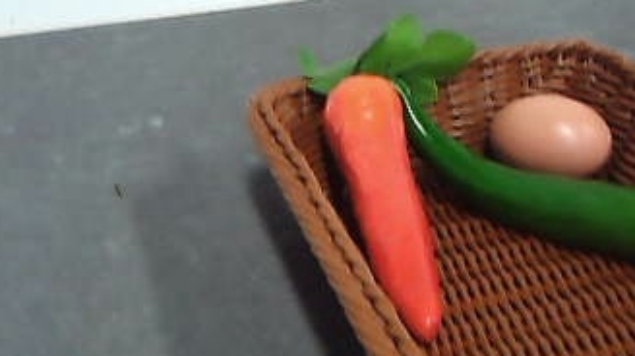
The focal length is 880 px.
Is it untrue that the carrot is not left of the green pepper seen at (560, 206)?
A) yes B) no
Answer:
A
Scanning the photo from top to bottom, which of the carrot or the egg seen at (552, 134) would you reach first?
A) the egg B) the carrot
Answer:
A
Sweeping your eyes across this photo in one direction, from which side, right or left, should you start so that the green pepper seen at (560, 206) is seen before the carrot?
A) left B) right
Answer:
B
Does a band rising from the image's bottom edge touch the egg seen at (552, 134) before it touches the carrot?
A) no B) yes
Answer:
A
